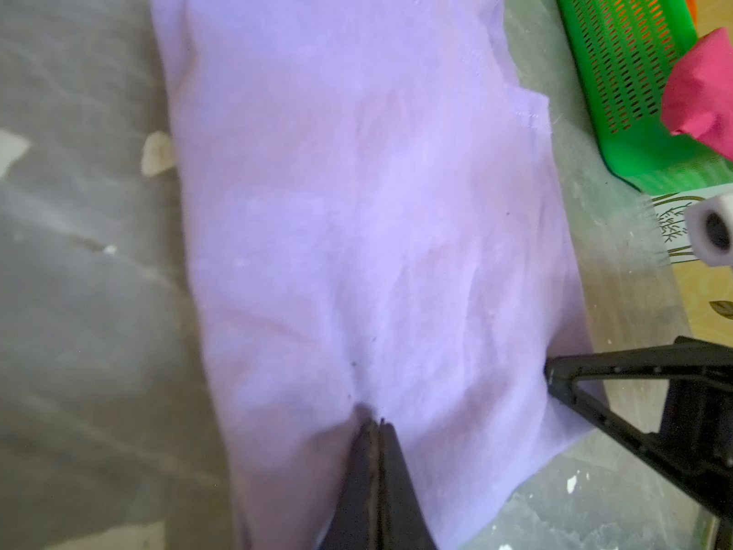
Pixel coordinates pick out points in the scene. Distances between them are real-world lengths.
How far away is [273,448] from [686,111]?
373mm

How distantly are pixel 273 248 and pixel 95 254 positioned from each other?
0.133 ft

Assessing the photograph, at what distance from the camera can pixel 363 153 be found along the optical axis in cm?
9.9

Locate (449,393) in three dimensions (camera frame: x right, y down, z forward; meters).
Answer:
(0.032, 0.042, 0.117)

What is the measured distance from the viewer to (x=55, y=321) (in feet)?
0.23

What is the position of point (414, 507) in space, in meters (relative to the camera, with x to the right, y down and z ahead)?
(0.010, 0.045, 0.065)

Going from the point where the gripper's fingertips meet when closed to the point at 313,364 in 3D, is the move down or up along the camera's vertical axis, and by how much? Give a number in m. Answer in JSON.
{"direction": "up", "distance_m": 0.023}

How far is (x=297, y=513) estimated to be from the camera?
0.275ft

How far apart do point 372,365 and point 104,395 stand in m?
0.07

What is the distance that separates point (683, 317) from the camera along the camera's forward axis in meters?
0.44

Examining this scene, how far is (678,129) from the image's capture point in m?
0.25

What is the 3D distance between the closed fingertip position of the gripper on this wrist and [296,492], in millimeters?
25

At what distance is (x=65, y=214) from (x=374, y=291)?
80 millimetres

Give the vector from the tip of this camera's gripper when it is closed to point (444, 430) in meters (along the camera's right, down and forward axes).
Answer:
(0.027, 0.006, 0.019)

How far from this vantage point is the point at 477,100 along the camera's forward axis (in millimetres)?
155

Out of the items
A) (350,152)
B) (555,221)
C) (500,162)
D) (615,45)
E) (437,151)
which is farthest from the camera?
(615,45)

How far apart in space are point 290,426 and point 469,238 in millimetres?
97

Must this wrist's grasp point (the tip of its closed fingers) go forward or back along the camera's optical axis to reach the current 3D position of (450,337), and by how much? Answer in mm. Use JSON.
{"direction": "forward", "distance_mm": 21}

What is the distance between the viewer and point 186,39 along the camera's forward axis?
0.09 meters

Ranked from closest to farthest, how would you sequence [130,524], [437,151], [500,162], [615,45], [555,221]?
[130,524]
[437,151]
[500,162]
[555,221]
[615,45]

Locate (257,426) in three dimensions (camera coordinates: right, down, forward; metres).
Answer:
(-0.029, 0.038, 0.084)

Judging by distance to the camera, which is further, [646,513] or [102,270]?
[646,513]

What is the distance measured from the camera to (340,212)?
92 mm

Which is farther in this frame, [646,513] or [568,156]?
[568,156]

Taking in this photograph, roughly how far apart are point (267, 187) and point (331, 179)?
1.9 cm

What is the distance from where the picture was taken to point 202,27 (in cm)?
8.7

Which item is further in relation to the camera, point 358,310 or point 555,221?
point 555,221
